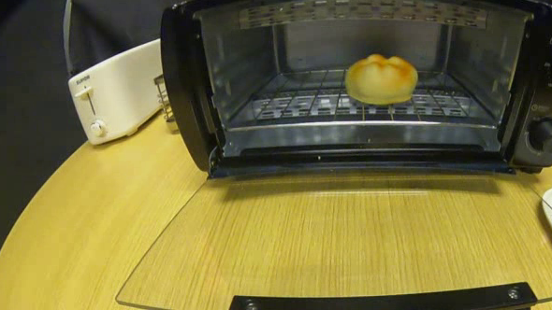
What depth does the camera see the electric oven seen at 550,92 at?
Options: 6.1 inches | 12.5 inches
6.1 inches
Are the camera and the spot at 144,297 separated by more than 3.7 inches?
Options: No | Yes
Yes
whats closer to the camera the spot at 493,256 or the door handle seen at 379,309
Options: the spot at 493,256 | the door handle seen at 379,309
the door handle seen at 379,309
distance the spot at 379,97 and the electric oven seen at 550,92
Options: 2.9 inches | 6.0 inches | 1.4 inches | 0.7 inches
6.0 inches
What's the z-distance of the spot at 451,112 from the camera?
Options: 4.6 inches | 20.4 inches | 43.0 inches | 9.6 inches
9.6 inches
Roughly how far is the door handle seen at 379,309 from the spot at 453,82 in the actual scene?
Options: 6.1 inches | 13.3 inches | 9.0 inches | 19.6 inches
13.3 inches
From the spot at 239,305, how far is the spot at 539,16?
Options: 6.5 inches | 3.9 inches | 10.9 inches | 18.2 inches
10.9 inches
